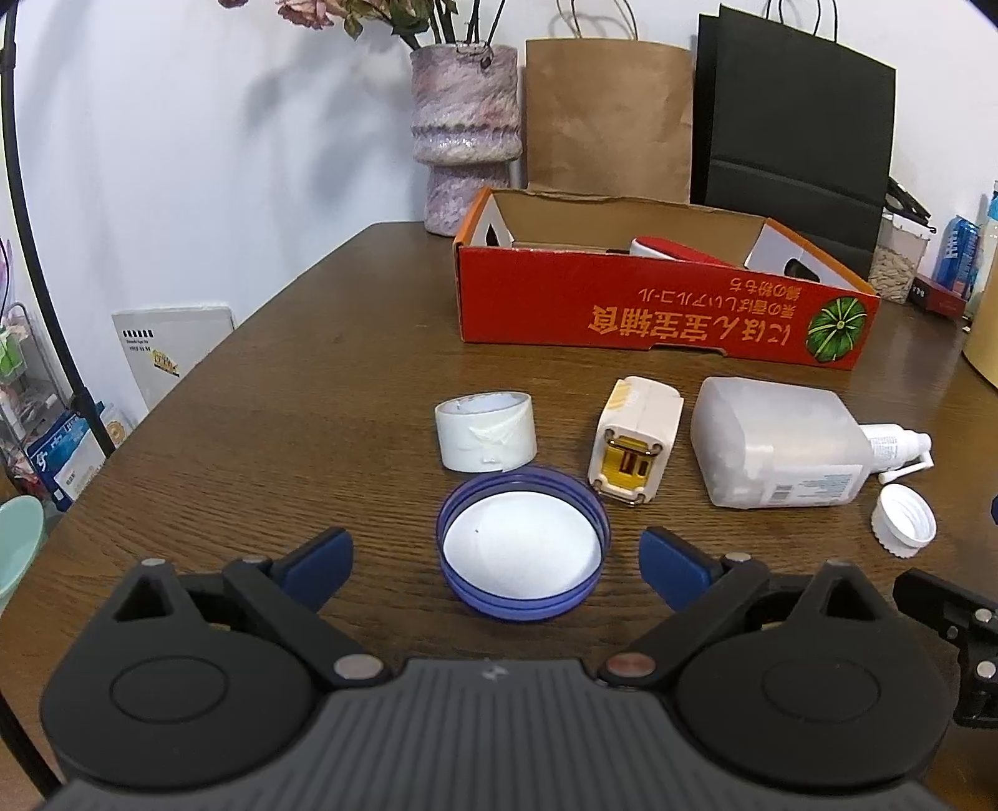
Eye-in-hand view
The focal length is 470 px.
Find the depth of the blue jar lid at column 556, row 547. Tell me briefly.
=> Depth: 171 mm.
Give me the range from the camera to the frosted plastic container at column 767, row 443. Tell me briefly.
=> The frosted plastic container at column 767, row 443 sits about 176 mm away.
width check, the blue jar lid at column 556, row 547 vs 85 mm: is it wider
Write 1 for yes and 0 for no.
=> 0
